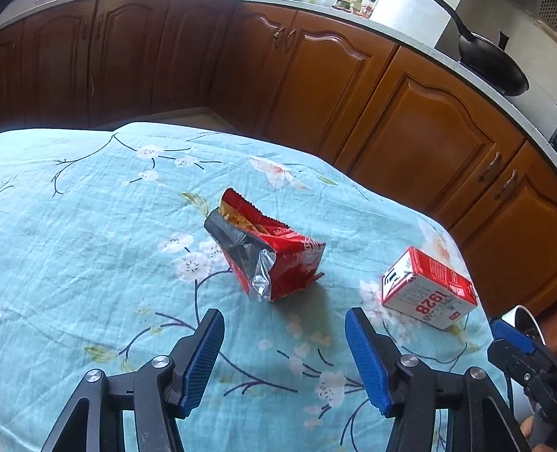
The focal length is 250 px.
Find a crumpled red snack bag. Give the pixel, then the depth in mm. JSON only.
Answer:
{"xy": [269, 251], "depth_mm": 131}

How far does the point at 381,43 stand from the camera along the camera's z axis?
0.63 m

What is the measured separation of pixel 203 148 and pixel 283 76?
88.2 cm

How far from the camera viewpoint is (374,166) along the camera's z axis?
0.83 metres

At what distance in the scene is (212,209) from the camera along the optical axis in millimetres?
227

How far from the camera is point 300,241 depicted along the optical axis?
0.15 metres

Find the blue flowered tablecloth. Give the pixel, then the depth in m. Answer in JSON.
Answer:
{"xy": [79, 255], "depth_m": 0.152}

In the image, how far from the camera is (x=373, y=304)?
0.21 m

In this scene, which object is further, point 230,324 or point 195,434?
point 230,324

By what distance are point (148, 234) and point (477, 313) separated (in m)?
0.39

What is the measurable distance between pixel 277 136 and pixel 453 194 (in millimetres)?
774

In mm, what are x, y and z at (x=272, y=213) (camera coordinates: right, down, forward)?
(-6, -12, 248)

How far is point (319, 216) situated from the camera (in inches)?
10.62

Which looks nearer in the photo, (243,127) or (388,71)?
(388,71)

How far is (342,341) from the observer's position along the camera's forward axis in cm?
17.6

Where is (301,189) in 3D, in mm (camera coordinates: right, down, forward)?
(26, -43, 290)

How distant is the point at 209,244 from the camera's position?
0.659 ft

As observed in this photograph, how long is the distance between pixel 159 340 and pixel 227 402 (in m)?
0.06

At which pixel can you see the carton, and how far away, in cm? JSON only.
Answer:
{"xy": [428, 287], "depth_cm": 19.0}

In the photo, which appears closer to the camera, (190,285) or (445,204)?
(190,285)
